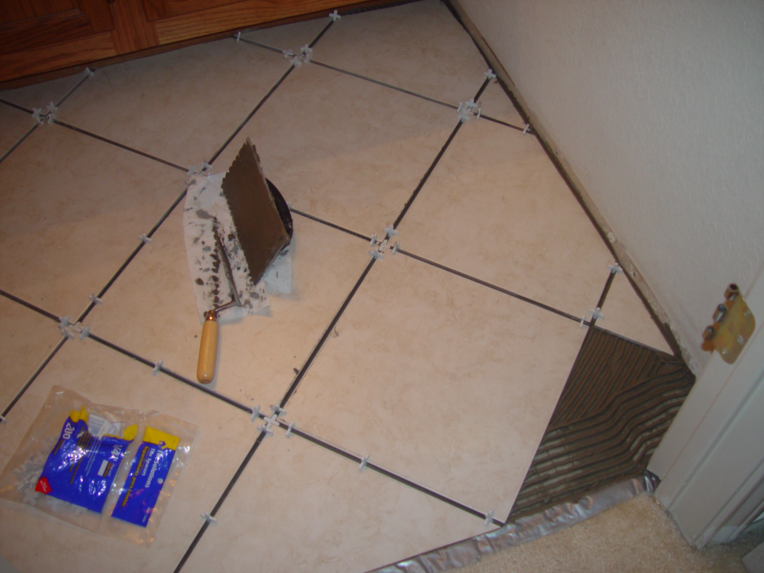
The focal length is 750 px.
<question>between the trowel wooden handle located at [208, 350] and the brass door hinge located at [730, 326] which is further from camera</question>
<answer>the trowel wooden handle</answer>
<question>how wide the brass door hinge located at [730, 326] is?</question>
<answer>approx. 0.044 meters</answer>
<question>Actual length of the brass door hinge located at [730, 326], please.</question>
<answer>approx. 0.078 meters</answer>
<question>Quick check: the trowel wooden handle located at [208, 350] wider than 0.04 meters?</question>
<answer>no</answer>
